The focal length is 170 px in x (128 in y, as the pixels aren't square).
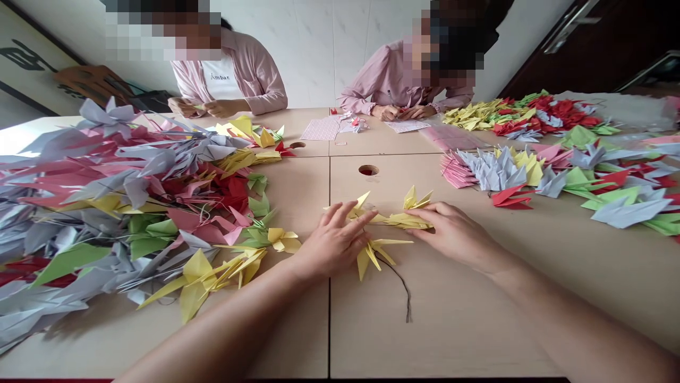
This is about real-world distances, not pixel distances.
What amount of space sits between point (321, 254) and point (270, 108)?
2.897 ft

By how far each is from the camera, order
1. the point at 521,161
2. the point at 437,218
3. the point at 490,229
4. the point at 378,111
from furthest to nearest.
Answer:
the point at 378,111 → the point at 521,161 → the point at 490,229 → the point at 437,218

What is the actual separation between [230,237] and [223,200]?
0.114 meters

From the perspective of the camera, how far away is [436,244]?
242mm

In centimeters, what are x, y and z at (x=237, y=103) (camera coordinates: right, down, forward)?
(-39.9, -48.1, 68.9)

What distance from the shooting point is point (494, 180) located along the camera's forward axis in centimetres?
37.9

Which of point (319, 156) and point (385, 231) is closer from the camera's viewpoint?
point (385, 231)

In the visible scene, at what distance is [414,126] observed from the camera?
603 mm

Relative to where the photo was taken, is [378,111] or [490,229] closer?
[490,229]

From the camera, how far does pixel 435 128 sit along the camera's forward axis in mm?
578

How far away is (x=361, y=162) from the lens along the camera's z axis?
471mm

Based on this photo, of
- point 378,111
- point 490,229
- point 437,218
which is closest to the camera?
point 437,218

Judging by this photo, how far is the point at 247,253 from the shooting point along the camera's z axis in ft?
0.870

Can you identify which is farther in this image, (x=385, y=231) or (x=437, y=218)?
(x=385, y=231)

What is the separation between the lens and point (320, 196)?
0.376 m

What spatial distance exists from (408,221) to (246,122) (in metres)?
0.691

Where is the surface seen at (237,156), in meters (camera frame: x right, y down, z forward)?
(-0.208, -0.103, 0.361)

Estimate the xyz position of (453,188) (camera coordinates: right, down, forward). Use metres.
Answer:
(0.274, -0.010, 0.383)

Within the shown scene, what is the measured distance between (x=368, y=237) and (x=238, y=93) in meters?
0.958

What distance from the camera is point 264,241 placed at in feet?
0.936

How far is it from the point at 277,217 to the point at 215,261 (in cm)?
13.5

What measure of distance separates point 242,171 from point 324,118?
487mm

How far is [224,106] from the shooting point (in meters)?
0.651
